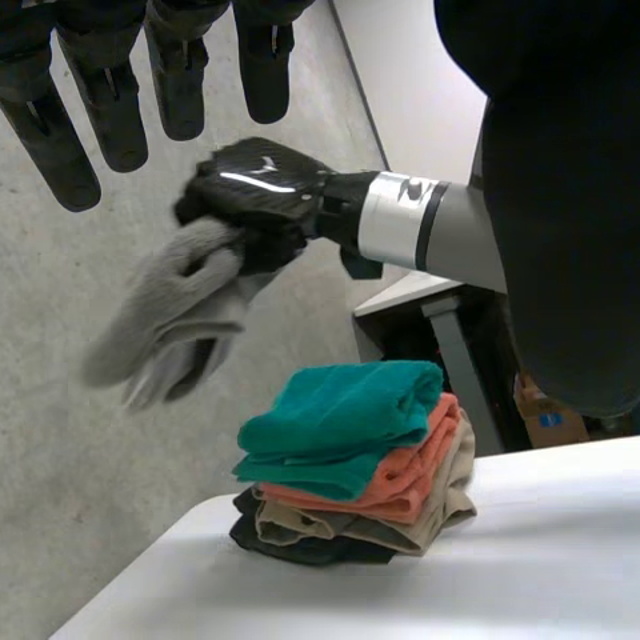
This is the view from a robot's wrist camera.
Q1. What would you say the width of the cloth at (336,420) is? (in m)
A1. 0.215 meters.

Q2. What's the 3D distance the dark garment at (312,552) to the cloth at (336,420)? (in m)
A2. 0.157 meters.

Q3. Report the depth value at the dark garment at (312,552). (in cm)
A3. 58.1 centimeters.

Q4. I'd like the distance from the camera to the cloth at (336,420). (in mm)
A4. 553 millimeters.

